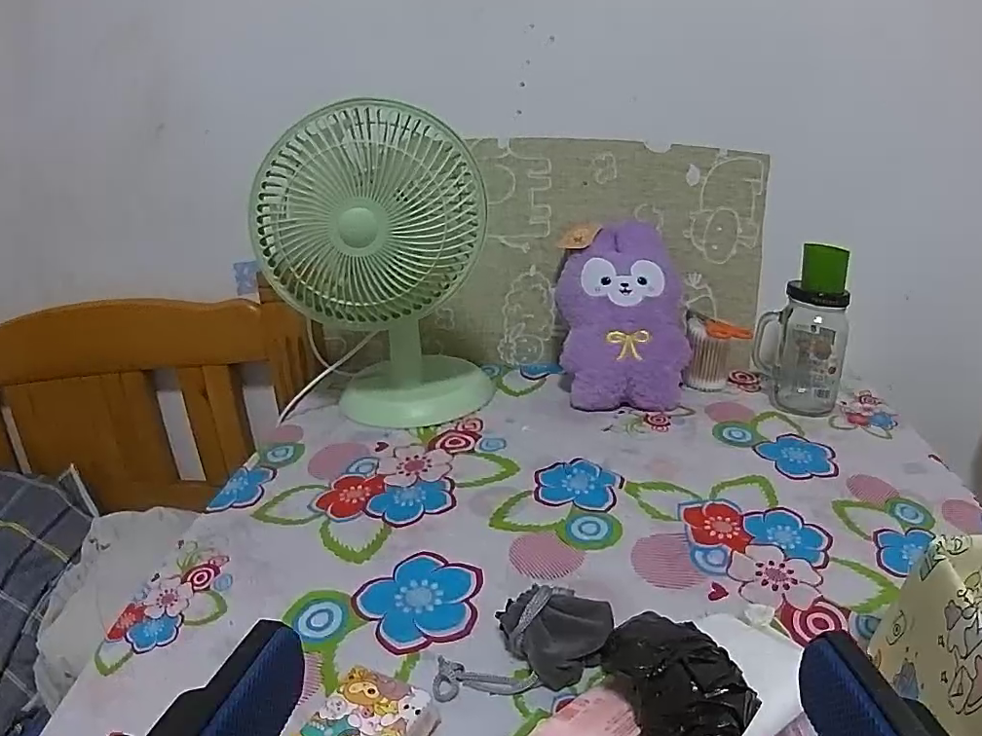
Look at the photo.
The width across the purple plush @ (621,290) works out to 12.8 cm.
In camera coordinates, the purple plush @ (621,290) has a depth of 61.9 cm.
The camera sees the green lid @ (826,264) at a depth of 56.0 cm.
As the crow flies, the green lid @ (826,264) to the purple plush @ (621,290) is 22.4 cm.
